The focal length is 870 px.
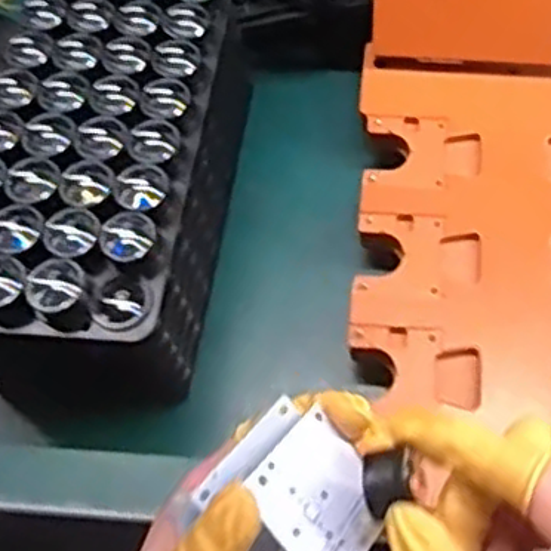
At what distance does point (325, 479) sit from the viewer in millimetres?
299

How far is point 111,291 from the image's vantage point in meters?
0.387

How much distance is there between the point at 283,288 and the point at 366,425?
0.186 metres

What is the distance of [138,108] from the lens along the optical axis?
404mm

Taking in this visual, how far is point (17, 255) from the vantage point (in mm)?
381

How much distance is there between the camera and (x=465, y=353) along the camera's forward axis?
1.345 ft

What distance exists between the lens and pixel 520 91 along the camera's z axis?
461 mm

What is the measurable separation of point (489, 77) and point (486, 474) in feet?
0.886

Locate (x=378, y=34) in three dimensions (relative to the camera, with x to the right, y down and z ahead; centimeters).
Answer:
(5.6, -13.2, 46.3)

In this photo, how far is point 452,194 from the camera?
44.3 centimetres

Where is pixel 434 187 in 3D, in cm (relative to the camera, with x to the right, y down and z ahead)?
(8.3, -4.5, 44.6)

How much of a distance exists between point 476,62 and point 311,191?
11.8 cm

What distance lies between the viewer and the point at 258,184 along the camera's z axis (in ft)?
1.624

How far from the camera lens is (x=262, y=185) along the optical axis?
0.495m

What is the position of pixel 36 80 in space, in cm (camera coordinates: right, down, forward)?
(-11.0, -9.1, 41.6)
